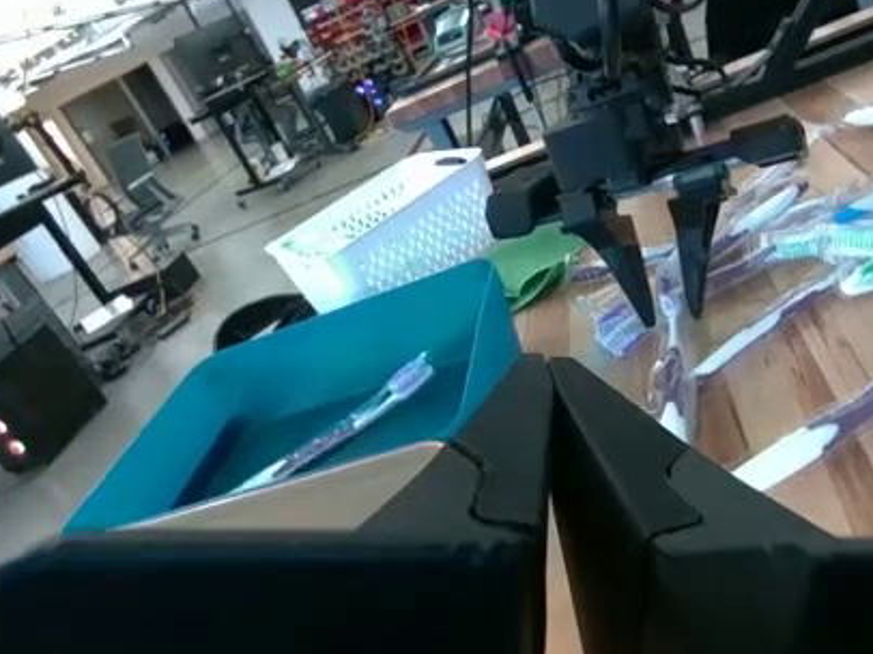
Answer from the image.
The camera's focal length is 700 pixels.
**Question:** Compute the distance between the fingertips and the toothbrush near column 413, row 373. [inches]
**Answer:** About 15.0 inches

